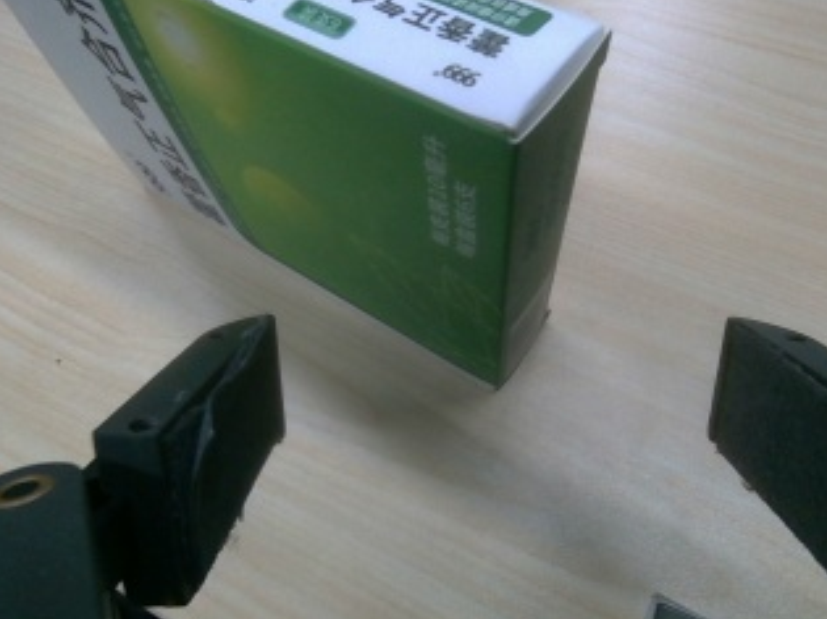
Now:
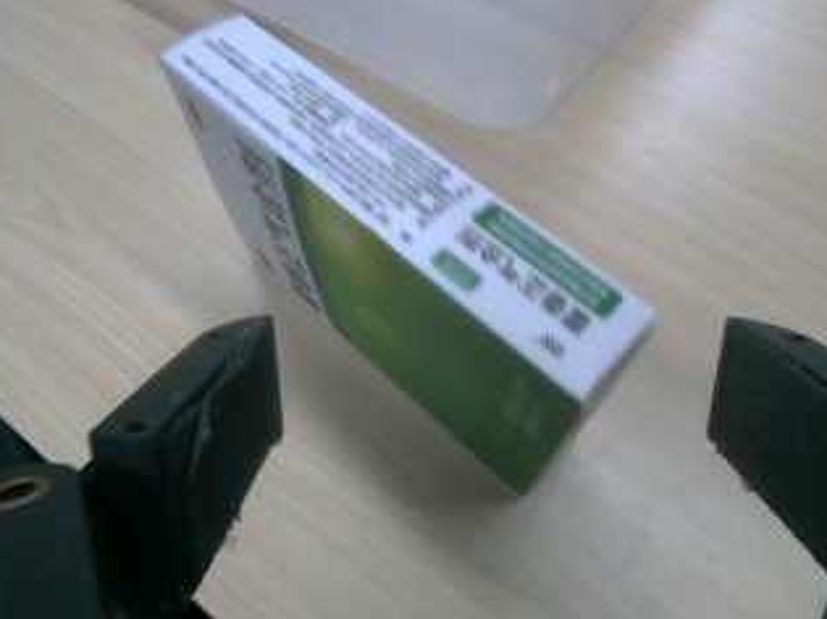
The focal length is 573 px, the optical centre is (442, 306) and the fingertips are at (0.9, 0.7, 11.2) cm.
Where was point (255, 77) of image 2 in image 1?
out of view
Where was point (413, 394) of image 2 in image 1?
[341, 289]
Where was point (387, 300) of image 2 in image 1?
[265, 130]
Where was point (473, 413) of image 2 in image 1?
[402, 263]
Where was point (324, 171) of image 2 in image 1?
out of view
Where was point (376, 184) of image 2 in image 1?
out of view
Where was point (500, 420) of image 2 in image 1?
[432, 252]
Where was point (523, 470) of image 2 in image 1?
[485, 336]
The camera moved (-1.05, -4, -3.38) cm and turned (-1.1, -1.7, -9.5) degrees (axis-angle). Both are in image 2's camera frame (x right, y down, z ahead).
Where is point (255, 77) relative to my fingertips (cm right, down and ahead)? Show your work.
Match in image 1: out of view, so can't triangulate
Depth by eye ≈ 14.6 cm
Right of the camera = (x − centre x) × depth ÷ focal length = (255 − 442) × 14.6 ÷ 573 = -4.8 cm
Down from the camera = (y − centre y) × depth ÷ focal length = (77 − 306) × 14.6 ÷ 573 = -5.8 cm
Offset = (right, down, depth) − fingertips = (-4.8, -5.8, 14.6) − (0.9, 0.7, 11.2) = (-5.7, -6.5, 3.4) cm
Between the fingers? no
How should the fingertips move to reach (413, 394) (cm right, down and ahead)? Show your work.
Match in image 1: (341, 289)
Lens distortion: small
Without the rotation = (341, 289) rotated by (1.1, 1.7, 9.5) degrees = (363, 263)
Disparity in y = 263 − 394 = -131 px
Pixels from centre = 263 − 306 = -43 px
Depth = (focal length × move down − pixels from centre × move ahead) ÷ disparity = (573 × (-4) − (-43) × (-3.38)) ÷ (-131) = (-2292 − 145.34) ÷ (-131) = -2437.34 ÷ (-131) = 18.6 cm
Right of the camera = (x − centre x) × depth ÷ focal length = (413 − 442) × 18.6 ÷ 573 = -0.9 cm
Down from the camera = (y − centre y) × depth ÷ focal length = (394 − 306) × 18.6 ÷ 573 = 2.9 cm
Offset = (right, down, depth) − fingertips = (-0.9, 2.9, 18.6) − (0.9, 0.7, 11.2) = (-1.8, 2.2, 7.4) cm
Between the fingers? no
